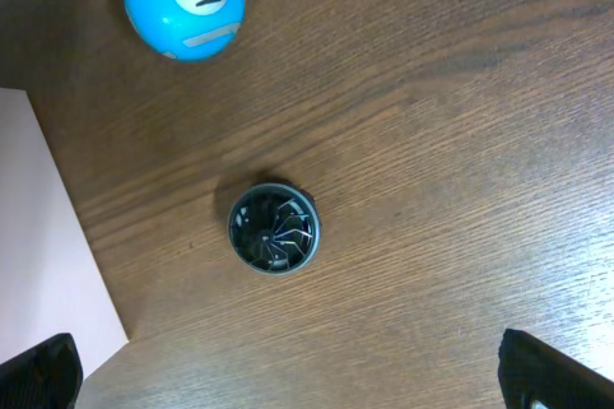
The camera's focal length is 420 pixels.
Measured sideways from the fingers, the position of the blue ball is 0.04 meters left.
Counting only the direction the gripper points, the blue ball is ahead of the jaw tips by 0.14 meters.
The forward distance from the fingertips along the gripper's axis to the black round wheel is 0.13 meters.
